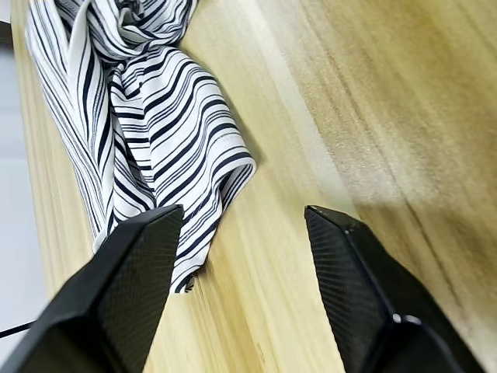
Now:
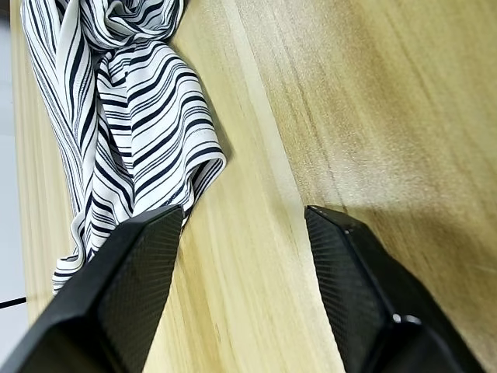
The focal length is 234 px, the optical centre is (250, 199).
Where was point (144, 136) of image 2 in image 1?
[163, 147]
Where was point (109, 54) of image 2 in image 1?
[121, 65]
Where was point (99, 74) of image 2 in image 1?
[112, 88]
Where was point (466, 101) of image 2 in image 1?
out of view
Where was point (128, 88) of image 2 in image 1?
[143, 99]
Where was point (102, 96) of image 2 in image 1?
[116, 110]
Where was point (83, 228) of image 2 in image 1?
hidden
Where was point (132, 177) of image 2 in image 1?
[153, 191]
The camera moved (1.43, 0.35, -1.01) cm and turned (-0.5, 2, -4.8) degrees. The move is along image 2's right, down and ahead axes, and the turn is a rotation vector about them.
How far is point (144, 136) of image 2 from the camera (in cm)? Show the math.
Same point in image 1: (163, 147)
Lens distortion: small
With the camera's turn undone = (163, 147) rotated by (0.5, -2, 4.8) degrees = (158, 137)
Shift in x = 158 - 144 = 14 px
Pixels from centre = 158 - 250 = -92 px
Depth = (focal length * move right - pixels from centre * move ahead) / shift = (234 * 1.43 - (-92) * (-1.01)) / 14 = (334.62 - 92.92) / 14 = 241.7 / 14 = 17.3 cm
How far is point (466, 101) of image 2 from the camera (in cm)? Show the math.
Same point in image 1: out of view, so can't triangulate
Depth by eye: about 6.5 cm
